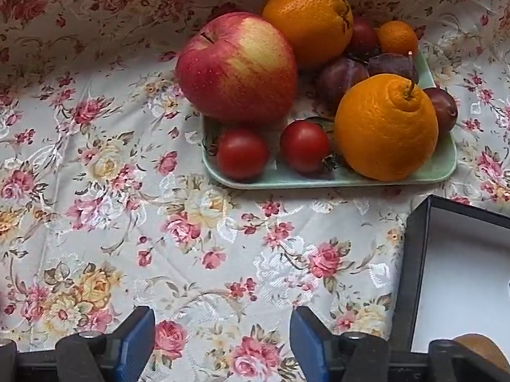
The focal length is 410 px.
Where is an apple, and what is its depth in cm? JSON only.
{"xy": [238, 72], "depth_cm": 22.7}
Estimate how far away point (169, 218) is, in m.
0.27
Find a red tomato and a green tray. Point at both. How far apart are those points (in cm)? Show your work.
Red tomato: pixel (305, 147), depth ≈ 25.6 cm
Green tray: pixel (441, 164), depth ≈ 27.5 cm
Difference in the image plane ≈ 10.9 cm
Depth difference = 27.5 - 25.6 = 1.9 cm
Straight-line distance = sqrt(difference in the image plane^2 + depth difference^2) = sqrt(10.9^2 + 1.9^2) = 11.1 cm
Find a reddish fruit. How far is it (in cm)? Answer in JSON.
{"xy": [443, 102], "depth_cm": 25.3}
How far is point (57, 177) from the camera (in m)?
0.28
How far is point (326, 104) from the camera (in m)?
0.28
